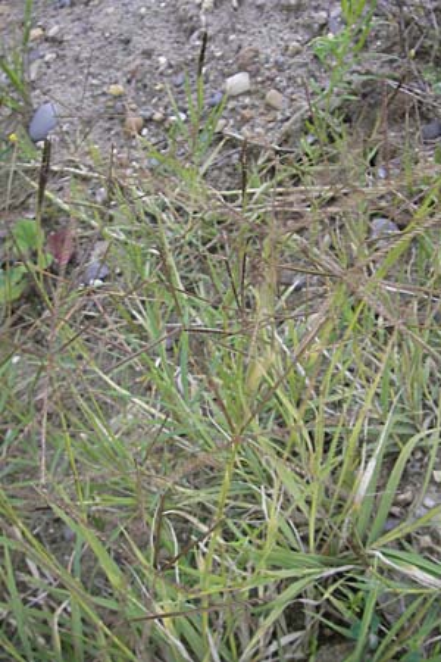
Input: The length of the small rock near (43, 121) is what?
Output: 0.04 m
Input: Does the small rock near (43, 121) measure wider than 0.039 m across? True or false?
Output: false
